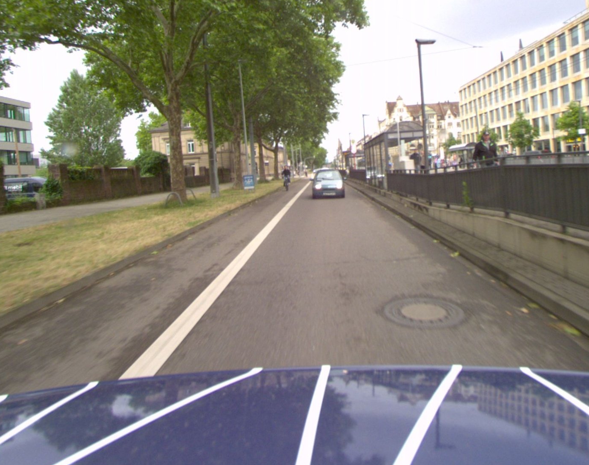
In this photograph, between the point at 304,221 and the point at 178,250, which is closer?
the point at 178,250

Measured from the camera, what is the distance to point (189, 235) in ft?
33.1

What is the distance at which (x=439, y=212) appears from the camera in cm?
895

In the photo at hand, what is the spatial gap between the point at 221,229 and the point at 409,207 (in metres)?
5.67

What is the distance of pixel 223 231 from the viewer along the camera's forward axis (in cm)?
1097

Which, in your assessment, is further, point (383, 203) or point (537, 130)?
point (537, 130)

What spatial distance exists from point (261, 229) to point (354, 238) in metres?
3.15

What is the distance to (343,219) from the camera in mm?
12064

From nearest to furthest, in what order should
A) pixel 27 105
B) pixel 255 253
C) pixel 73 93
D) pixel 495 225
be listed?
pixel 495 225 < pixel 255 253 < pixel 73 93 < pixel 27 105

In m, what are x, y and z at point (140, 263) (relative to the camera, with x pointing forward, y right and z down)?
(7.49, -2.74, 0.52)

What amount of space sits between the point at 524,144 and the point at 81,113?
59035mm

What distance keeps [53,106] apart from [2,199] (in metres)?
34.9

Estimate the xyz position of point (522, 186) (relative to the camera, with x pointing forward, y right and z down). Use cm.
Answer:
(502, 314, -62)

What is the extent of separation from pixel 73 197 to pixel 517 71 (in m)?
71.2

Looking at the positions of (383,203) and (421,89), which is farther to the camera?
(383,203)

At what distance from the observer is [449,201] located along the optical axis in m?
8.31

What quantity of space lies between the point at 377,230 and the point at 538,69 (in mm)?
64417

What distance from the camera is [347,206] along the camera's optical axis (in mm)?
15629

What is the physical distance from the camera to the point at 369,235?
9.07m

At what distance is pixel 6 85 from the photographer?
19.1m

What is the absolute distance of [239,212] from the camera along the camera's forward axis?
614 inches

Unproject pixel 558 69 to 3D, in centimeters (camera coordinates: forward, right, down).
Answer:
(5098, 3896, -2370)

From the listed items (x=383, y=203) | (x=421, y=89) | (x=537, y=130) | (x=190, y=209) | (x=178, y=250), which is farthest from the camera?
(x=537, y=130)
